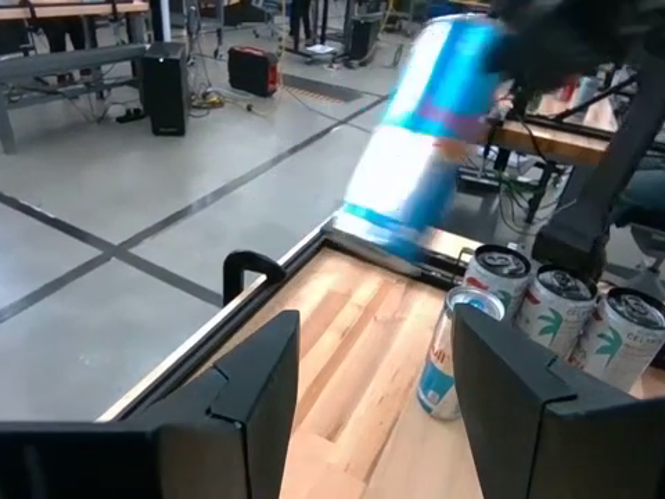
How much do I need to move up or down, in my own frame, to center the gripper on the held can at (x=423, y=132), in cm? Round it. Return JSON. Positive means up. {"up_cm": 3}
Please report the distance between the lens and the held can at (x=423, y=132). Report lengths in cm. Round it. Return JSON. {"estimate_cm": 24}
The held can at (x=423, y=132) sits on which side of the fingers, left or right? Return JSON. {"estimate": "right"}
